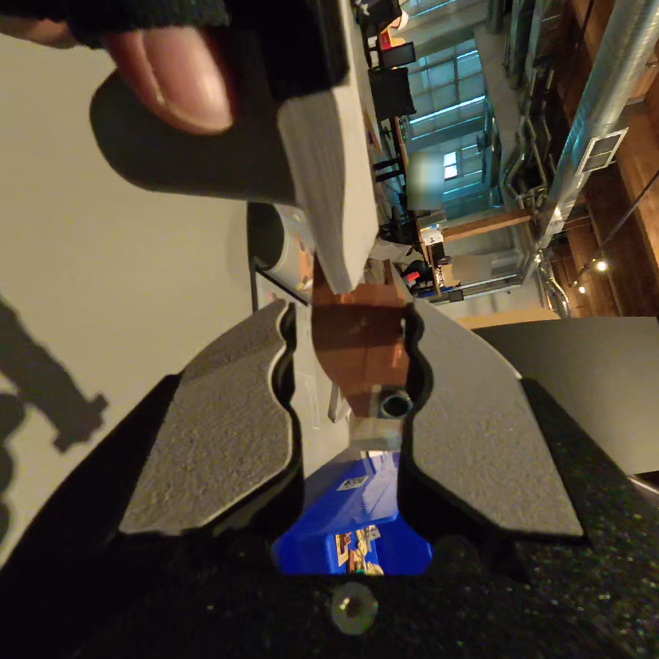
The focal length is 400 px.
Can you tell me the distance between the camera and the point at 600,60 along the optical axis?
3395mm

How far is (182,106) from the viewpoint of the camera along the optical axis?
7.4 cm

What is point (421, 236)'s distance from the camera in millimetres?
4517

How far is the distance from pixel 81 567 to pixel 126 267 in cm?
21.3

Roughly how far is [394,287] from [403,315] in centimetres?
1.2

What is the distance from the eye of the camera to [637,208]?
4102mm

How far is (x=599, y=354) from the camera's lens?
0.72m

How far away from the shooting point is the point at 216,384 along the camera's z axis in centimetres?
9.1

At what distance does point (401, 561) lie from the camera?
54.9cm

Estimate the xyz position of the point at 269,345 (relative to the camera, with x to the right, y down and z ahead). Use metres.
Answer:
(-0.015, 0.004, 0.103)

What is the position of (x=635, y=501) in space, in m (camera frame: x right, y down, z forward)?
(0.052, 0.029, 0.064)

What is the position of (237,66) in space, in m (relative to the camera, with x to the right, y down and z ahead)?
(-0.018, -0.051, 0.080)

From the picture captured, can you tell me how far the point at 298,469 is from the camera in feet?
0.24

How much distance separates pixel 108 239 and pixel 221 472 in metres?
0.21

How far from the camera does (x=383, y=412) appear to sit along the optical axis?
148 millimetres
